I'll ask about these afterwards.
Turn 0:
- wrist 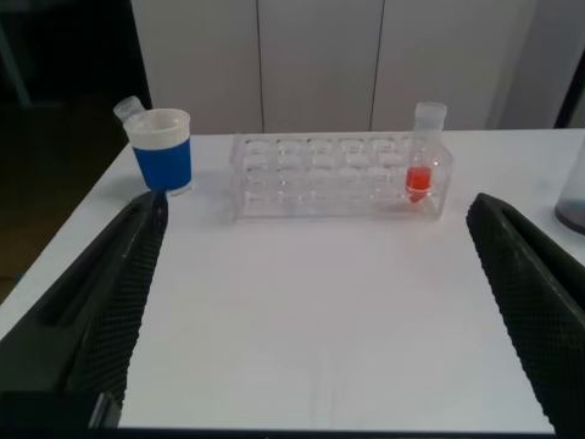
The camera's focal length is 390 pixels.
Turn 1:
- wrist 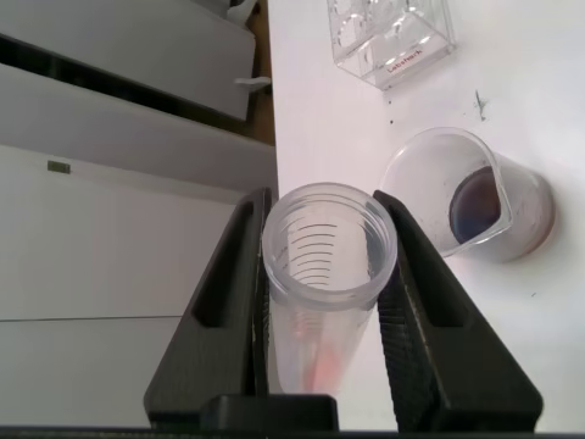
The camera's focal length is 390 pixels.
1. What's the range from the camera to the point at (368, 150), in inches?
15.9
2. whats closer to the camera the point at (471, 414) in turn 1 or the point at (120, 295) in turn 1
point at (471, 414) in turn 1
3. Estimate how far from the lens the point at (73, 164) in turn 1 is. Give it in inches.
32.6
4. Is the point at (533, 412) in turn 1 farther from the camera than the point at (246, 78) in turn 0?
No
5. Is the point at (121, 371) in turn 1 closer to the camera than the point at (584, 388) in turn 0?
No
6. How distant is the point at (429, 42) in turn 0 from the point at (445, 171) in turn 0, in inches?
37.1
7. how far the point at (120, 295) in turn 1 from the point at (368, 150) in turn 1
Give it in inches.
34.6
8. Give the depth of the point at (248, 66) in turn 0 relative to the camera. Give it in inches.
52.2
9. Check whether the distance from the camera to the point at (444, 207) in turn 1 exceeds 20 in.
No
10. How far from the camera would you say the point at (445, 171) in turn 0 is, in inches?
16.6
